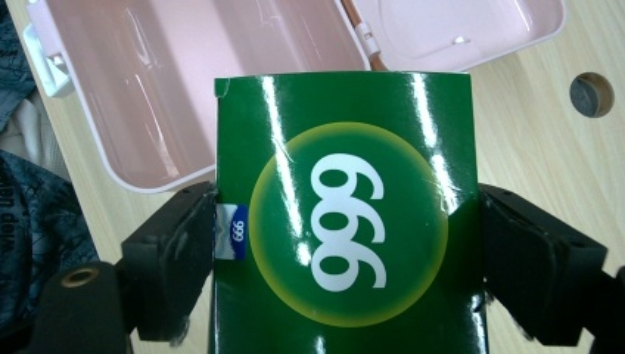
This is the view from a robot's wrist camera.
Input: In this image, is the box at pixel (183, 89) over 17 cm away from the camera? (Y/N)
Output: Y.
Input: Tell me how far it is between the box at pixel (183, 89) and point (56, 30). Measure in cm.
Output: About 13.1 cm.
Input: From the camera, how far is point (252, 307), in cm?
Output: Point (252, 307) sits about 8.4 cm away.
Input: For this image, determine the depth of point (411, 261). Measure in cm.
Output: It's about 8.3 cm away.
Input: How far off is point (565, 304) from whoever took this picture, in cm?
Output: 6.3 cm or so.
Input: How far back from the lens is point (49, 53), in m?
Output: 0.173 m or so.
